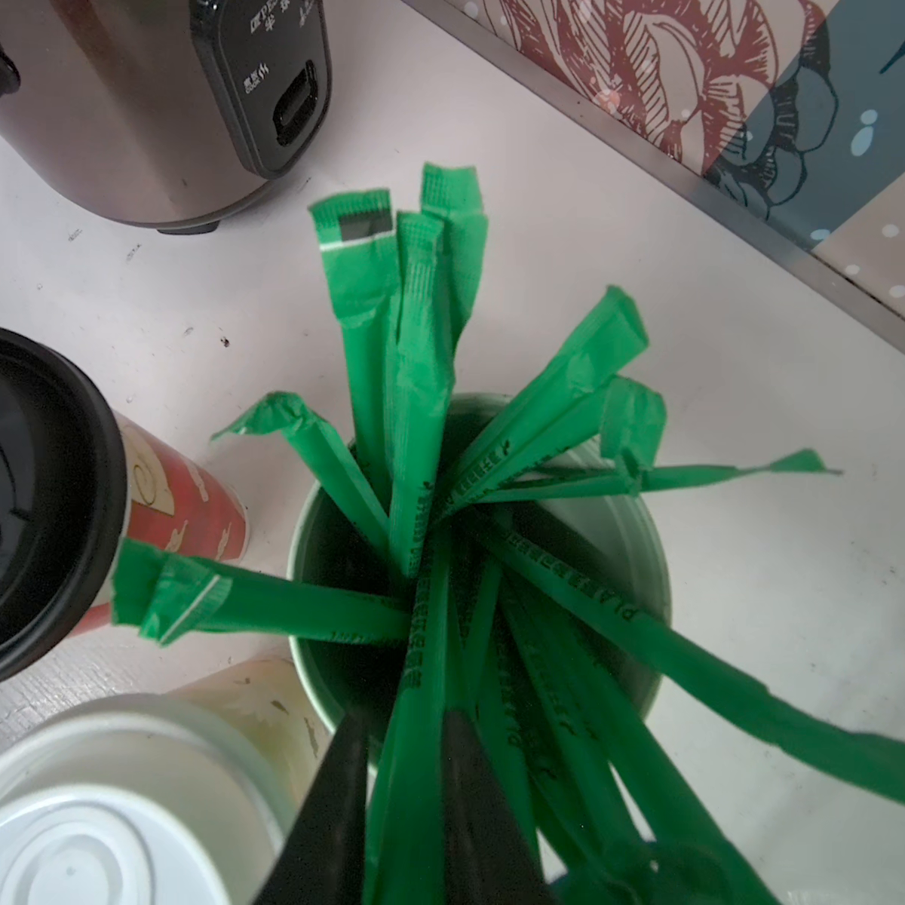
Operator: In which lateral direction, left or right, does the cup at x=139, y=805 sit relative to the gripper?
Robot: left
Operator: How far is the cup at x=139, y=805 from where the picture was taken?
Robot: roughly 10.4 centimeters
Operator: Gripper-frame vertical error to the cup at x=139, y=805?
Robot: down: 2.0 centimeters
